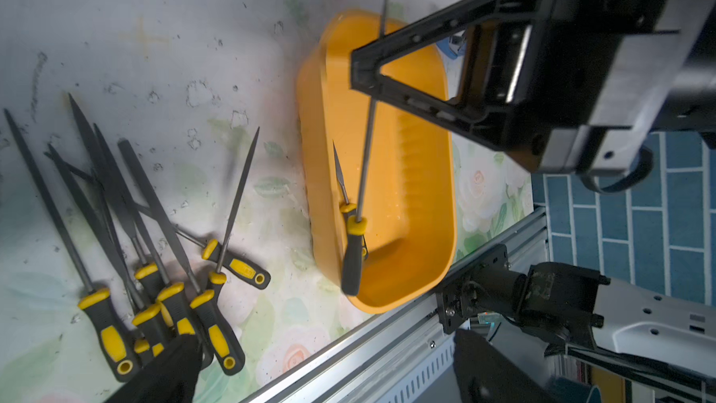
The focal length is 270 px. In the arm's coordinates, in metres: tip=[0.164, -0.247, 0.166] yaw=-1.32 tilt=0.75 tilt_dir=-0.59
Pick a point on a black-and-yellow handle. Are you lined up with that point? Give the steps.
Black-and-yellow handle: at (115, 340)
Going straight down, the gripper lands at: (225, 247)
Gap right in the image ≈ -0.069 m
Gap up in the image ≈ -0.048 m
Image right, in the arm's axes = (cos(yaw), sin(yaw)) = (cos(-1.32), sin(-1.32)) = (0.248, -0.969)
Image up, in the arm's axes = (-sin(yaw), cos(yaw)) = (0.969, 0.248)
Move = gap right * image right + gap up * image up = -0.069 * (0.248, -0.969) + (-0.048) * (0.969, 0.248) = (-0.064, 0.055) m
New position = tip + move = (0.164, -0.247) + (-0.064, 0.055) = (0.100, -0.192) m
Length of the move = sqrt((-0.064)^2 + 0.055^2) = 0.084 m
Lined up (within 0.02 m)? 0.084 >= 0.02, so no
